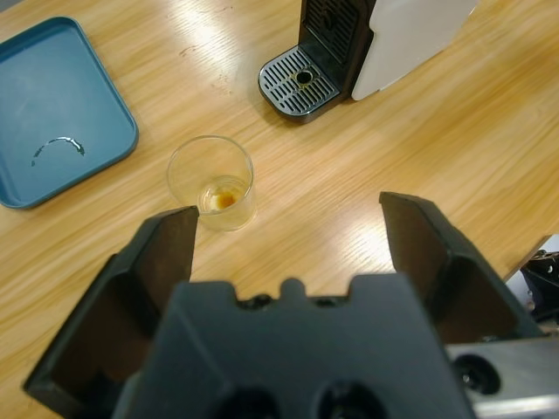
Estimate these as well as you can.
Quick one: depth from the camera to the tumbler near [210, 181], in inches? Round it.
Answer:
~12 in
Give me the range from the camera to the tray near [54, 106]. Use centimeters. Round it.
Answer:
~31 cm
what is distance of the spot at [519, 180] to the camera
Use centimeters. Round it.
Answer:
~32 cm
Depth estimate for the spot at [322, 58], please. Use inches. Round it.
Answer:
~12 in
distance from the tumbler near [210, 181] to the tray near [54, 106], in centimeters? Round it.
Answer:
~22 cm
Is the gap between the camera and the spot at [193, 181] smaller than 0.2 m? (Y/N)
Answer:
N
